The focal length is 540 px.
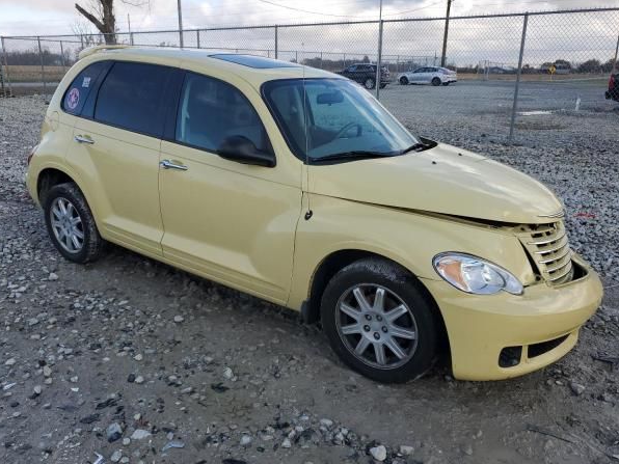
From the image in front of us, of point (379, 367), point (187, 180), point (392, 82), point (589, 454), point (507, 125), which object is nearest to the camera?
point (589, 454)

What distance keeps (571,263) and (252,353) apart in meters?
2.11

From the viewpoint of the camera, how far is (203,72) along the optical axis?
3842mm

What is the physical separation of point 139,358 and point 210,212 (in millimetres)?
1061

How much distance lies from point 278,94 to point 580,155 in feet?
27.4

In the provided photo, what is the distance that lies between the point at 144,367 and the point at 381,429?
1.51 metres

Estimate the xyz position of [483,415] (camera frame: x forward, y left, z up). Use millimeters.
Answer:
(2985, -959, -1014)

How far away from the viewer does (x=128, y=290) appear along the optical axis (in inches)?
173

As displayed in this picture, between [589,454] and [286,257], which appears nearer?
[589,454]

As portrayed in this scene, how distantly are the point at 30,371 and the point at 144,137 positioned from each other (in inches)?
70.9

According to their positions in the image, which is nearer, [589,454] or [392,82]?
[589,454]

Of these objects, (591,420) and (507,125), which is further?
(507,125)

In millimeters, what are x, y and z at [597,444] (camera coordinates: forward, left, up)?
(2768, -1471, -1087)

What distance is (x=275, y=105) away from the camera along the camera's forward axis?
3.56 meters

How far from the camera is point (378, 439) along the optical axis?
2.79 m

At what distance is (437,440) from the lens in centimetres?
279

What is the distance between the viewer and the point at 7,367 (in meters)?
3.32

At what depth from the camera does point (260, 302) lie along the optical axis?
4.24m

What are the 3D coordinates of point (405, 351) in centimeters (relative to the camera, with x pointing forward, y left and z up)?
(309, -55, -68)

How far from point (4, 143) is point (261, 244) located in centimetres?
973

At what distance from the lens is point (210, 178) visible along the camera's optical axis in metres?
3.66

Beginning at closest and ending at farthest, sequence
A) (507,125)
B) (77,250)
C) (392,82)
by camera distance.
1. (77,250)
2. (507,125)
3. (392,82)

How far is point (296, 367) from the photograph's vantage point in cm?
340
